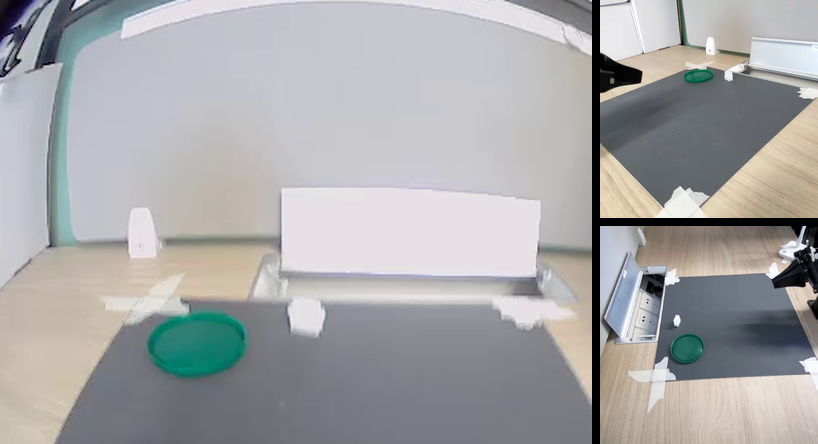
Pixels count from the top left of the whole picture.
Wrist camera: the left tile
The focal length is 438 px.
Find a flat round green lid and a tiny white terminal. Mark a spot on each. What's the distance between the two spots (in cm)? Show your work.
Flat round green lid: at (197, 344), depth ~ 32.5 cm
Tiny white terminal: at (305, 319), depth ~ 36.3 cm
Gap across the image ~ 8.7 cm
Depth gap = 36.3 - 32.5 = 3.8 cm
Distance = sqrt(gap across the image**2 + depth gap**2) = sqrt(8.7**2 + 3.8**2) = 9.5 cm
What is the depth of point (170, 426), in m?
0.24
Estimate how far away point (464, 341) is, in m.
0.34
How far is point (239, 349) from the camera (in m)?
0.32
